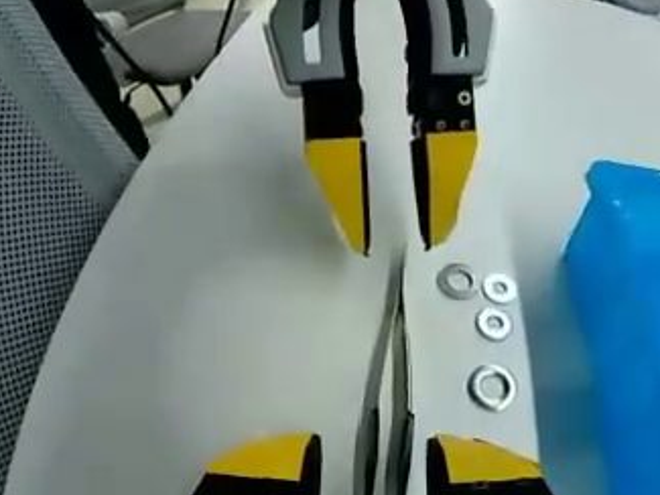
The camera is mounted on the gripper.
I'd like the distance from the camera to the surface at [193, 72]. 1.046 m.
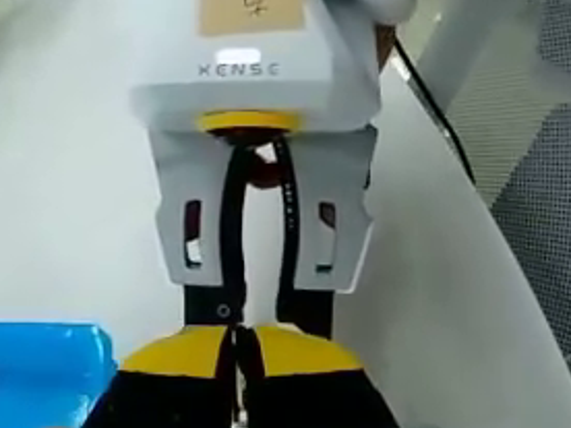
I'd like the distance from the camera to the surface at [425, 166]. 0.312 m.
